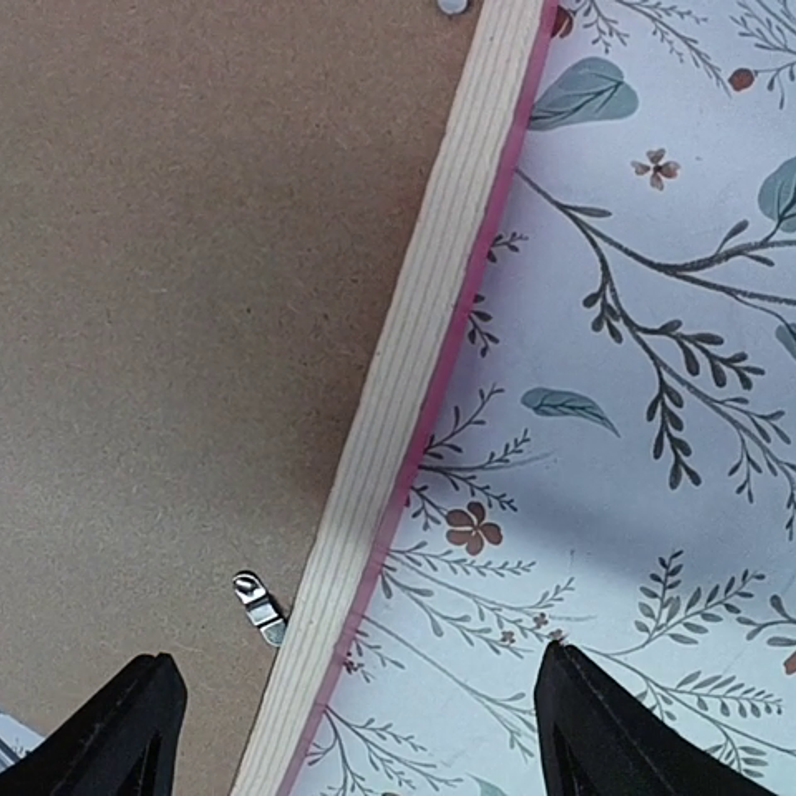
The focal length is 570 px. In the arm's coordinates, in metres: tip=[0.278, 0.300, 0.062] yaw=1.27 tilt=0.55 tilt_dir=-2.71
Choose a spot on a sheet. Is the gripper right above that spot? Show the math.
Sheet: pixel (640, 490)
Spot straight below the gripper: (433, 582)
Error right in the picture ≈ 0.052 m
Error up in the picture ≈ 0.027 m
Picture right, in the arm's axes = (cos(yaw), sin(yaw)) = (cos(1.27), sin(1.27)) = (0.296, 0.955)
Picture up, in the arm's axes = (-sin(yaw), cos(yaw)) = (-0.955, 0.296)
Move = error right × picture right + error up × picture up = 0.052 × (0.296, 0.955) + 0.027 × (-0.955, 0.296) = (-0.010, 0.058) m
Target = tip + move = (0.278, 0.300) + (-0.010, 0.058) = (0.268, 0.358) m
Distance to move = √((-0.010)² + 0.058²) = 0.059 m
Lined up (within 0.02 m)? 0.059 ≥ 0.02, so no
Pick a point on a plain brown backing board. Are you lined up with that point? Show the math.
Plain brown backing board: pixel (115, 224)
Spot straight below the gripper: (433, 582)
Error right in the picture ≈ -0.088 m
Error up in the picture ≈ 0.102 m
Picture right, in the arm's axes = (cos(yaw), sin(yaw)) = (cos(1.27), sin(1.27)) = (0.296, 0.955)
Picture up, in the arm's axes = (-sin(yaw), cos(yaw)) = (-0.955, 0.296)
Move = error right × picture right + error up × picture up = -0.088 × (0.296, 0.955) + 0.102 × (-0.955, 0.296) = (-0.123, -0.054) m
Target = tip + move = (0.278, 0.300) + (-0.123, -0.054) = (0.155, 0.246) m
Distance to move = √((-0.123)² + (-0.054)²) = 0.134 m
Lined up (within 0.02 m)? 0.134 ≥ 0.02, so no
